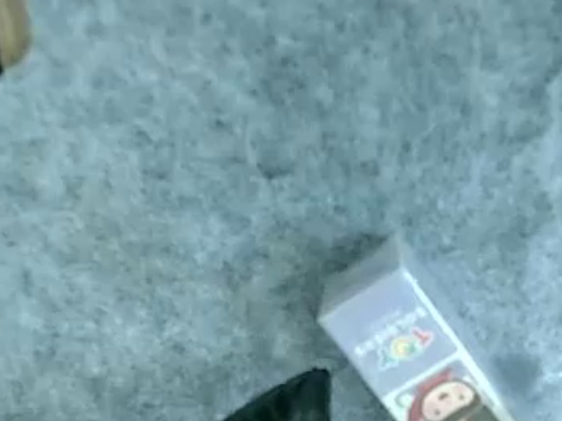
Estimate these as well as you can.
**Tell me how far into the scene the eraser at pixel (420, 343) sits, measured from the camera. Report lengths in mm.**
108 mm from the camera.

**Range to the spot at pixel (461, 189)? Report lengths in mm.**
I'd estimate 116 mm.

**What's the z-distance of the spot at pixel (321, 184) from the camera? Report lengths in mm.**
Roughly 119 mm from the viewpoint.

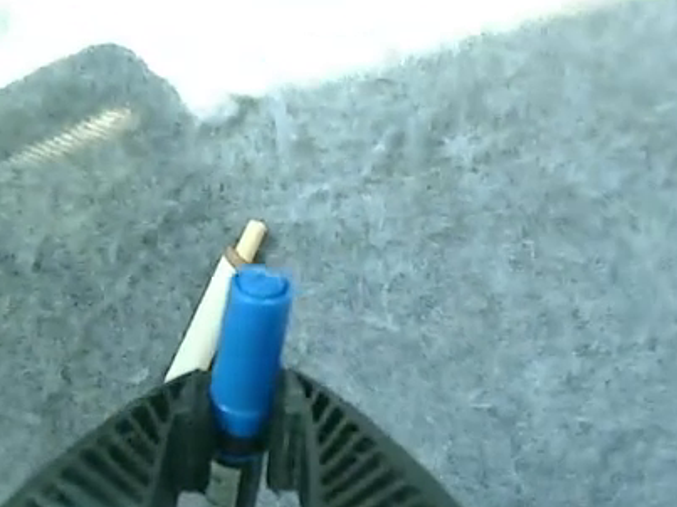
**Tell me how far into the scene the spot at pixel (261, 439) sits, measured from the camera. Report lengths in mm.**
127 mm from the camera.

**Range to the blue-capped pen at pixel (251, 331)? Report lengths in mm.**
I'd estimate 119 mm.

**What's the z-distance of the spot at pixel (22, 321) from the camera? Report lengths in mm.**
Roughly 240 mm from the viewpoint.

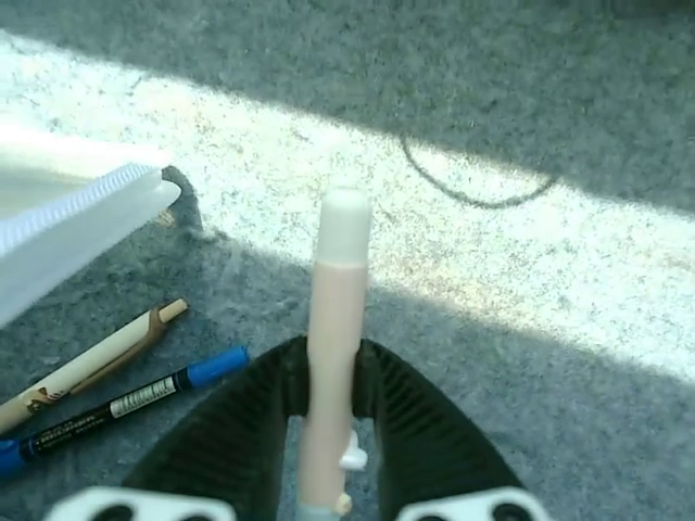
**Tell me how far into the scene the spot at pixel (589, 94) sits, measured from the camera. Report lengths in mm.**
235 mm from the camera.

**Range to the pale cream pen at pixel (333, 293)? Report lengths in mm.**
I'd estimate 115 mm.

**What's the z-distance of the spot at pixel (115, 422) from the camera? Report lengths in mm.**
Roughly 208 mm from the viewpoint.

